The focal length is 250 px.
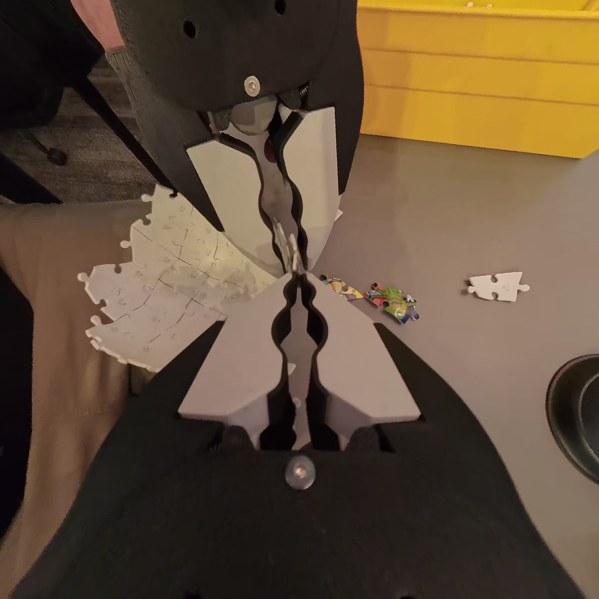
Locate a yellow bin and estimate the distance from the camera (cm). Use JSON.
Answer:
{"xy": [470, 81], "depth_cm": 18.5}

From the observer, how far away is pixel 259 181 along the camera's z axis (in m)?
0.120

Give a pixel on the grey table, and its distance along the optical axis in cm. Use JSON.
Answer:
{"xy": [454, 226], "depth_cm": 22.3}

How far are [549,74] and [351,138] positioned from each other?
0.560 ft

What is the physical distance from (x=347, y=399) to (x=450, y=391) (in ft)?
0.096

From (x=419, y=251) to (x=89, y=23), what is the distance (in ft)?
0.773

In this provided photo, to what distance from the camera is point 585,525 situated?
16.3 cm

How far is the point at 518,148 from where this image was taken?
23.0 centimetres

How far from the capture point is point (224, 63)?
0.289 ft

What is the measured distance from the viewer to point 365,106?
22.4cm

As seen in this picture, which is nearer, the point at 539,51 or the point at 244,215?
the point at 244,215

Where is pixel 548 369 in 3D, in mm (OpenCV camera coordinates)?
(187, 53, 188)

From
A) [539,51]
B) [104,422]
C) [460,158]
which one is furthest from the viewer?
[460,158]

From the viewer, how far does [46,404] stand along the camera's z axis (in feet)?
0.688

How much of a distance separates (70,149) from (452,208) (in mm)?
1697

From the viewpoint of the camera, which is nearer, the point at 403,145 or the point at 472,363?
the point at 472,363

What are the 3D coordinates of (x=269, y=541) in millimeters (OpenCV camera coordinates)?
(-5, 40, 41)

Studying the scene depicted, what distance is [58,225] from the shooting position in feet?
0.847

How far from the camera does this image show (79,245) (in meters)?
0.250
